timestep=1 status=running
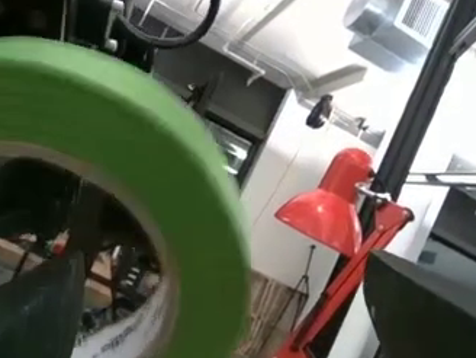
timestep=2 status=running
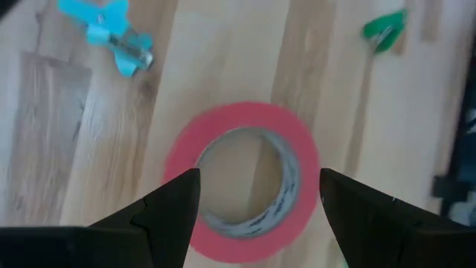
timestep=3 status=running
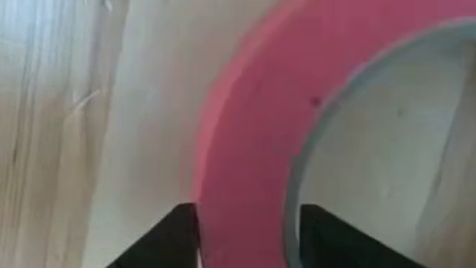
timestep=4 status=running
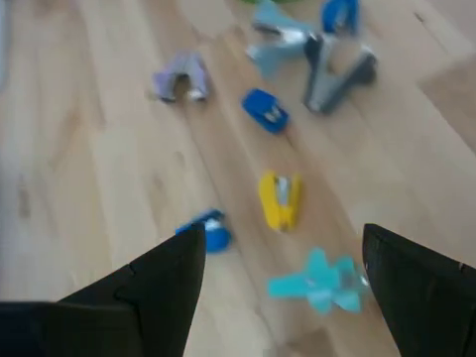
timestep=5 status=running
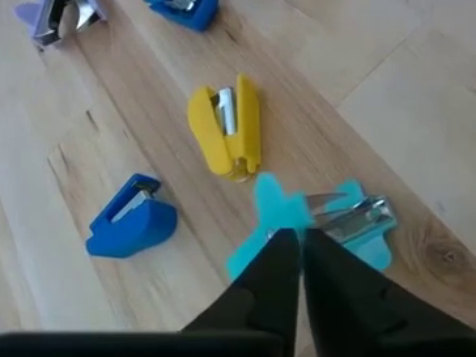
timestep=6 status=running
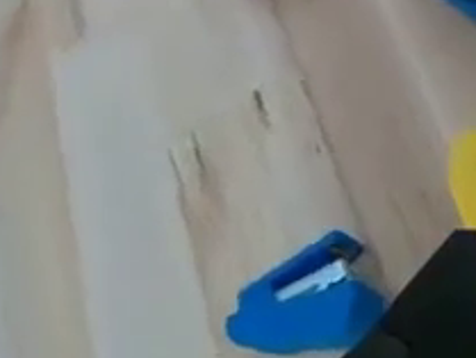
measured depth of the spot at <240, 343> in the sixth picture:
0.2m
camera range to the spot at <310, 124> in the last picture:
0.2m
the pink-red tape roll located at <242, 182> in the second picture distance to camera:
0.2m
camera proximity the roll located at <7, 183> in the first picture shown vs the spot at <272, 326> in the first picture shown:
The roll located at <7, 183> in the first picture shown
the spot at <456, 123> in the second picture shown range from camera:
0.3m
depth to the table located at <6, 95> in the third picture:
0.1m
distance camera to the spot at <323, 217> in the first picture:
0.6m
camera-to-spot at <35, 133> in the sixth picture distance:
0.3m
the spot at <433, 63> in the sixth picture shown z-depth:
0.2m
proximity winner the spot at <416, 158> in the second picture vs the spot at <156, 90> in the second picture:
The spot at <156, 90> in the second picture
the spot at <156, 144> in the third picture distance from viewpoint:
0.1m
